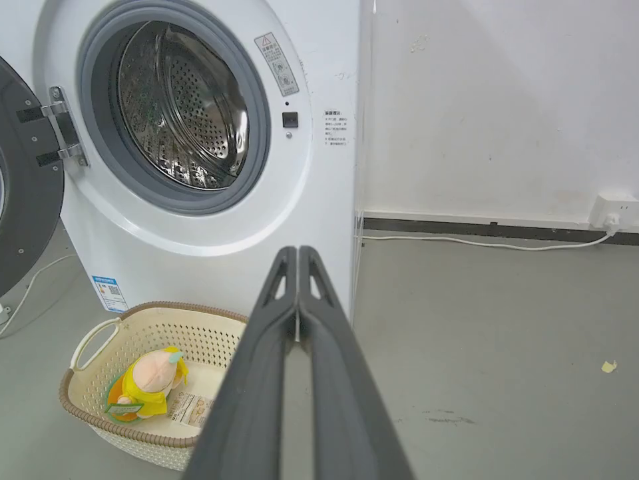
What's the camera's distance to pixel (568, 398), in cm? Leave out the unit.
62.0
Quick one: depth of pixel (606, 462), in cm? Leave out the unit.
52.5
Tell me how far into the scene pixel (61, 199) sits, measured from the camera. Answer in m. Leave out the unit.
0.545
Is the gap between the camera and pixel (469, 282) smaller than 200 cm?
Yes.
